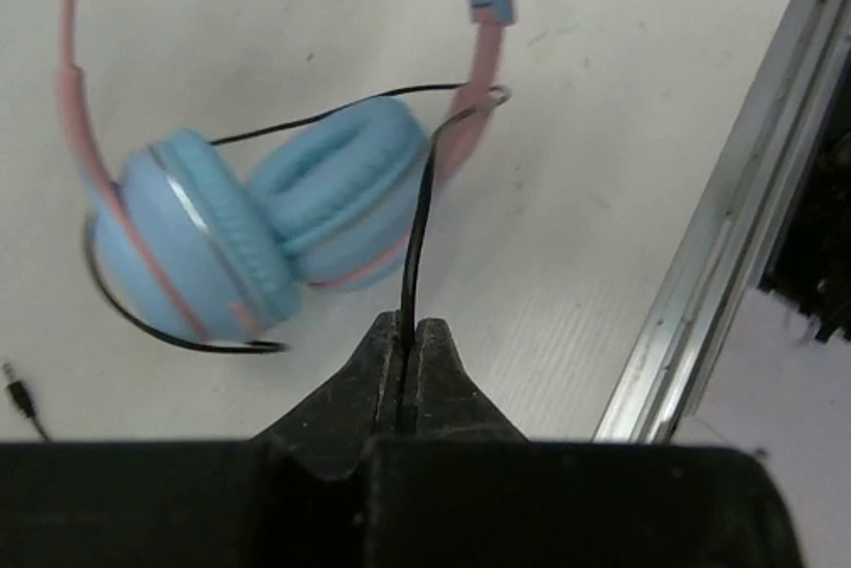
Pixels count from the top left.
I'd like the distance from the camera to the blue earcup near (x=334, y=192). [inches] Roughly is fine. around 10 inches
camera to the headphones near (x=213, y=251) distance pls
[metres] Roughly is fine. around 0.22 metres
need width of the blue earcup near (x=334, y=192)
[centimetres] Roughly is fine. around 7 centimetres
